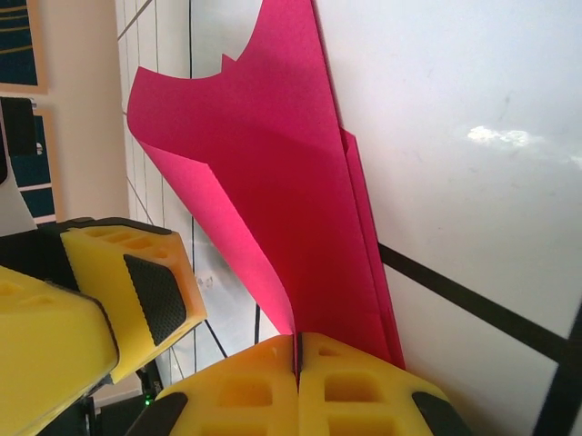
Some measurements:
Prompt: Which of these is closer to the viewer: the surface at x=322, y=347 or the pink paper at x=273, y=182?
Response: The surface at x=322, y=347

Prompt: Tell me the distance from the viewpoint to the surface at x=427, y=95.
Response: 6.5 centimeters

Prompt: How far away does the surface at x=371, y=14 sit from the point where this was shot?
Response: 7.6 centimeters

